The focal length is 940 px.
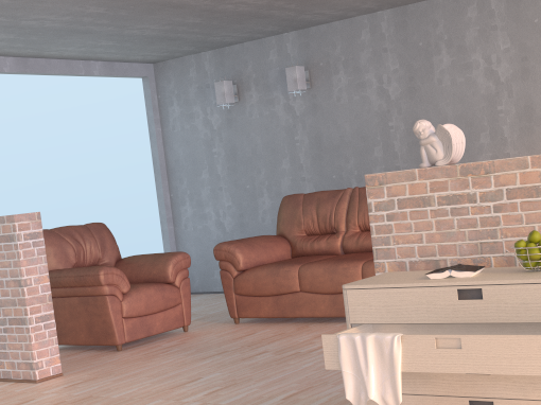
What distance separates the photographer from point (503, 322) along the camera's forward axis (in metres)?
3.43

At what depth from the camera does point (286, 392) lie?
475cm

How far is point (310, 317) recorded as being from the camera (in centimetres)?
695

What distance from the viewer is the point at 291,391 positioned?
4.76 meters

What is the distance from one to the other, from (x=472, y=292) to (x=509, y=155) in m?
4.41

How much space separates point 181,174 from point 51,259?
301 cm

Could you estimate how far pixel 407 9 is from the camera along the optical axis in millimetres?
8184

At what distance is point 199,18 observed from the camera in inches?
307

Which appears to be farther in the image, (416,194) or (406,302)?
(416,194)

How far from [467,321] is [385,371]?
36 cm

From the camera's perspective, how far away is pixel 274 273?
7.10 metres

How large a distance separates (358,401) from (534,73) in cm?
467

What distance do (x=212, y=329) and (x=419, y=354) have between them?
402cm

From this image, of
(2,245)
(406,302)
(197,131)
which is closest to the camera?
(406,302)

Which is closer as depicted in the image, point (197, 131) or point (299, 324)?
point (299, 324)

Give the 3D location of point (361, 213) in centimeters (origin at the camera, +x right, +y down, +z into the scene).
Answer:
(72, 9, 741)

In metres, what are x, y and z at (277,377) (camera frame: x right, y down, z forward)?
(0.04, 0.97, 5.15)

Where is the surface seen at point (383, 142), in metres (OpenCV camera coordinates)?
(1.02, -0.54, 8.45)

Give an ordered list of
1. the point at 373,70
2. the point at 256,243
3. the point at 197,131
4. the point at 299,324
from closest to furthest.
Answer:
the point at 299,324 < the point at 256,243 < the point at 373,70 < the point at 197,131

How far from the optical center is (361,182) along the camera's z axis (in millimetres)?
8622

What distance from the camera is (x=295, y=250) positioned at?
7.72 meters

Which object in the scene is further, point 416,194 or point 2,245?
point 2,245

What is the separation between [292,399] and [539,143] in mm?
3878
